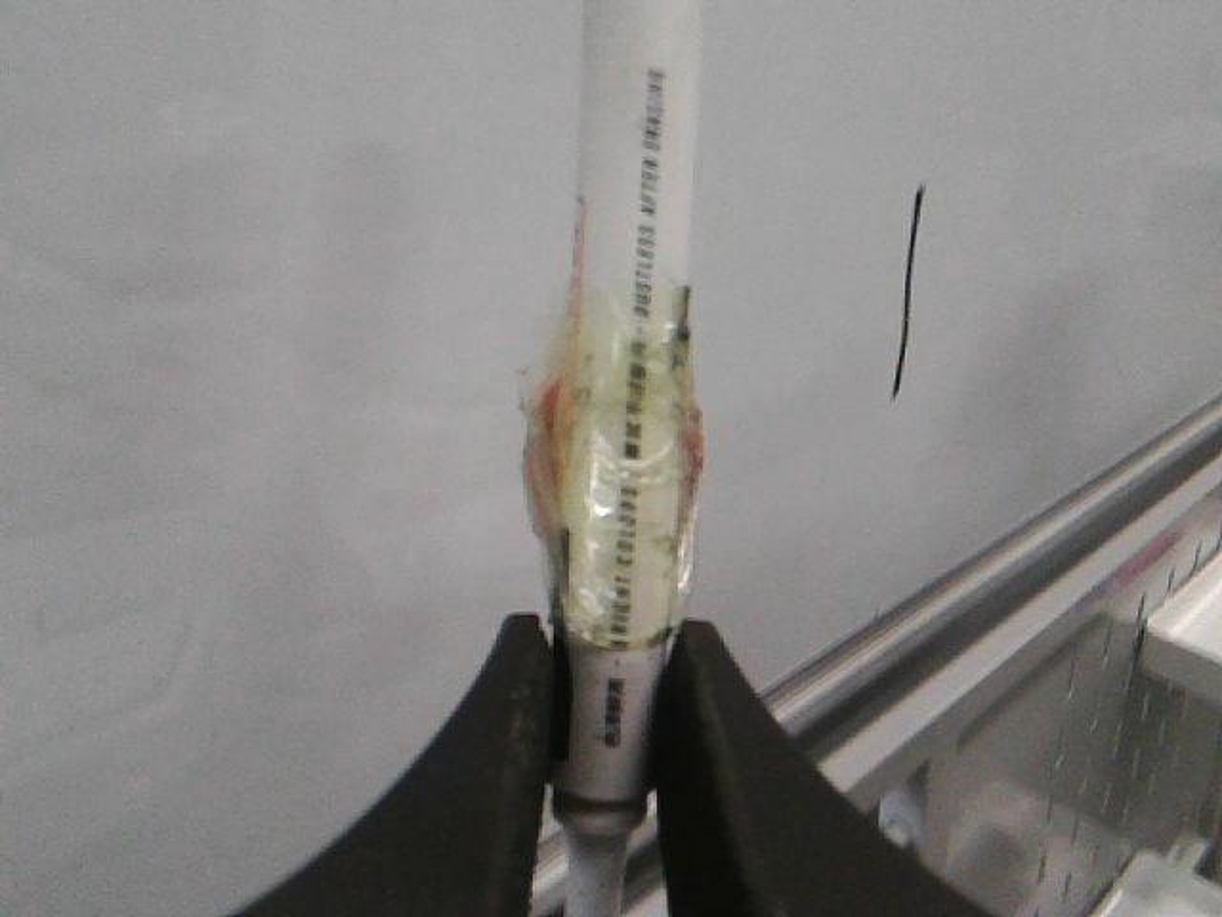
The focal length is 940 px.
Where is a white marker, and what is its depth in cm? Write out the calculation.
Position in the image: (638, 230)
Edge pixels: (524, 458), (701, 458)
Apparent size = 701 − 524 = 177 px
Real size ≈ 2.2 cm
Depth = focal length × real size / apparent size = 940 × 2.2 / 177 = 11.7 cm
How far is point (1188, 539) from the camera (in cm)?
51.0
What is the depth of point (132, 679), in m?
0.144
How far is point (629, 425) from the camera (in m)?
0.108
